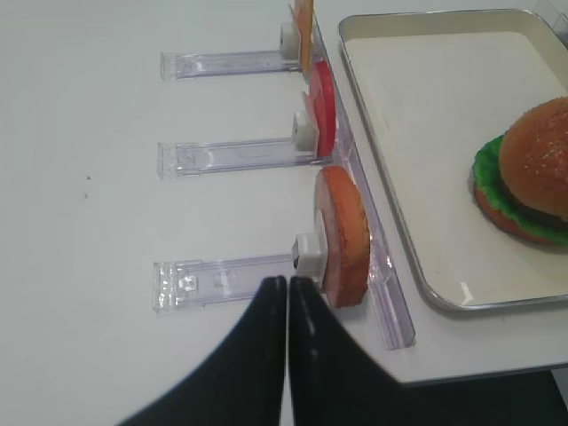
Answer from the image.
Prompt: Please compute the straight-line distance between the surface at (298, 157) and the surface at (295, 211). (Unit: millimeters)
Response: 60

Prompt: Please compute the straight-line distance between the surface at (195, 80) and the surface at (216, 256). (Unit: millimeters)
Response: 228

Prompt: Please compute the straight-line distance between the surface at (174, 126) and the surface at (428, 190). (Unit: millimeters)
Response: 258

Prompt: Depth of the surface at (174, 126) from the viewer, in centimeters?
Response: 45.0

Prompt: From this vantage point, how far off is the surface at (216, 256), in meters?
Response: 0.359

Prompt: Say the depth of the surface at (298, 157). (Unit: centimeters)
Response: 41.7

